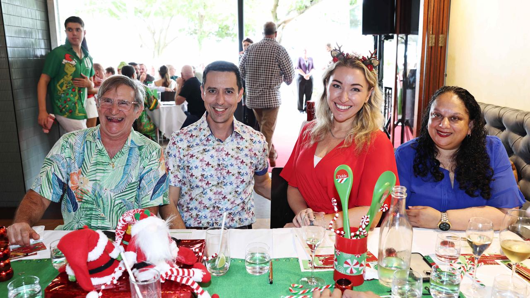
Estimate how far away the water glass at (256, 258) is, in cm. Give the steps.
Edges: (257, 242), (257, 275)
True size ≈ 11.3 cm
Size in pixels = 275 − 242 = 33 px
Focal length ≈ 390 px
Depth = focal length × true size ÷ size in pixels = 390 × 11.3 ÷ 33 = 133.5 cm
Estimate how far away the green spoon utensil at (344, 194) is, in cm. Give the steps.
Edges: (345, 164), (345, 237)
True size ≈ 22.8 cm
Size in pixels = 237 − 164 = 73 px
Depth = focal length × true size ÷ size in pixels = 390 × 22.8 ÷ 73 = 121.8 cm
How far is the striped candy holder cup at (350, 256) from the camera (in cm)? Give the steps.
Edges: (358, 238), (353, 286)
True size ≈ 14.8 cm
Size in pixels = √((358 − 353)² + (286 − 238)²) = 48 px
Depth = focal length × true size ÷ size in pixels = 390 × 14.8 ÷ 48 = 120.2 cm
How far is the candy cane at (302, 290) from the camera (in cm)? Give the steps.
Edges: (288, 287), (331, 287)
True size ≈ 12.9 cm
Size in pixels = 331 − 288 = 43 px
Depth = focal length × true size ÷ size in pixels = 390 × 12.9 ÷ 43 = 117.0 cm
